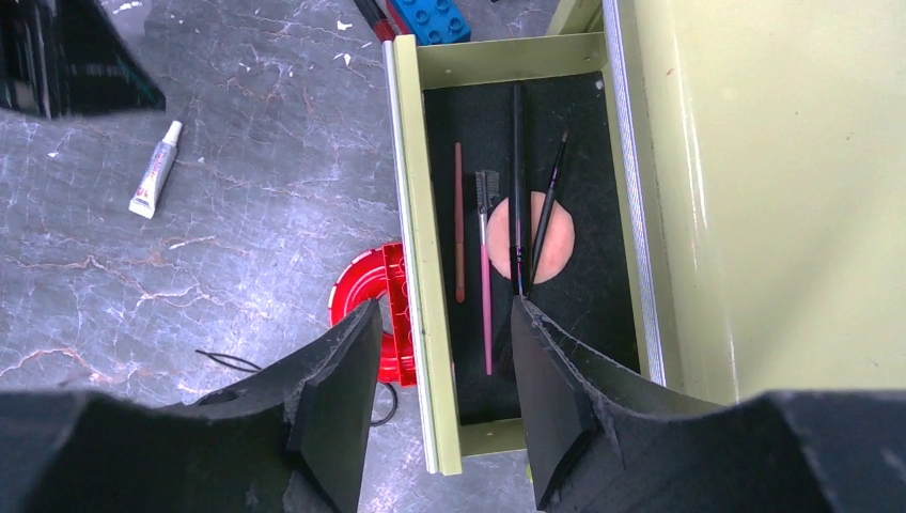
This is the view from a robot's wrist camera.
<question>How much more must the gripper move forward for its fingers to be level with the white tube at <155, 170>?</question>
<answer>About 0.170 metres</answer>
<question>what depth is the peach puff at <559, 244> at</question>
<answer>About 0.297 metres</answer>
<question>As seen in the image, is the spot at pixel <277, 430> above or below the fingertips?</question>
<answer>Below</answer>
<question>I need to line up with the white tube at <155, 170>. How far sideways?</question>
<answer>0.206 metres to the left</answer>
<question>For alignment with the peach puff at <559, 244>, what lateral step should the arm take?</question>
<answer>0.071 metres to the right</answer>
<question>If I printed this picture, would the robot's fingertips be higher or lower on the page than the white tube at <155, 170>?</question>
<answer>Lower</answer>
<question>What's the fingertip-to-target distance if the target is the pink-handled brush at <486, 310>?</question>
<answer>About 0.156 metres</answer>
